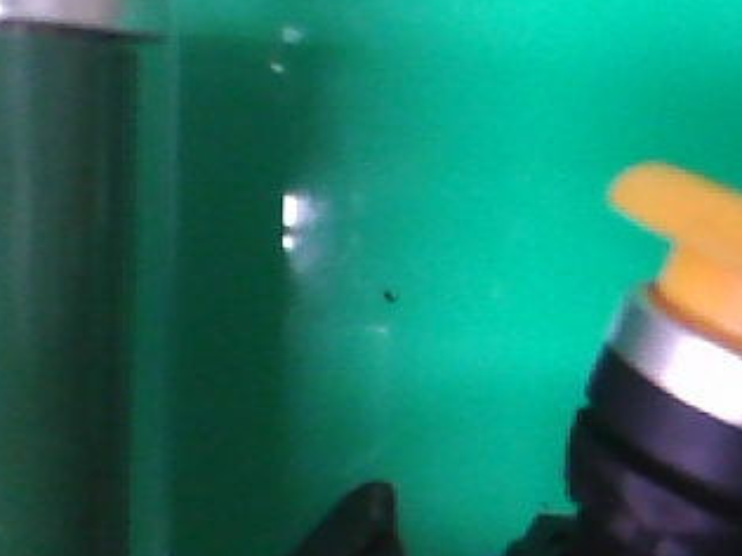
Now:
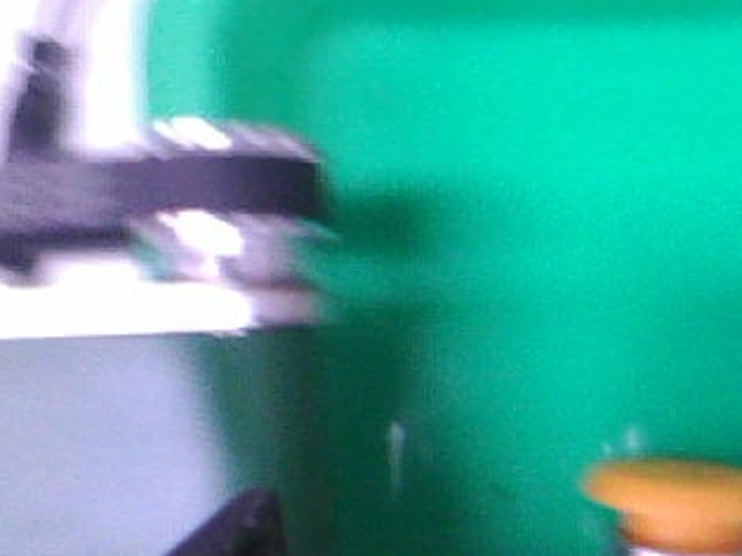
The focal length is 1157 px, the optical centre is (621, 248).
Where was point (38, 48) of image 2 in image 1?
out of view
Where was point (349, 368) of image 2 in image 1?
[222, 120]
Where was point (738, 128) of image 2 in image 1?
out of view
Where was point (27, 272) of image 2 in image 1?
out of view
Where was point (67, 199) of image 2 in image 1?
out of view
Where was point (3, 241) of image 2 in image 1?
out of view
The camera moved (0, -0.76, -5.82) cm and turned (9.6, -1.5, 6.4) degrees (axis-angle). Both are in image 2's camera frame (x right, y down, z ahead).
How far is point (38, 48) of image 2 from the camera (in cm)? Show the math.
In image 1: out of view, so can't triangulate
Estimated depth ~ 22.4 cm
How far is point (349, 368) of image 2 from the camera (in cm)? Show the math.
In image 1: (222, 120)
Lens distortion: small
Corrected for the turn = (222, 120) rotated by (-9.6, 1.5, -6.4) degrees = (255, 357)
Shift in x = 255 - 349 = -94 px
Pixels from centre = 255 - 621 = -366 px
Depth = (focal length * move right - pixels from centre * move ahead) / shift = (1157 * 0 - (-366) * (-5.82)) / (-94) = (0 - 2130.12) / (-94) = -2130.12 / (-94) = 22.7 cm
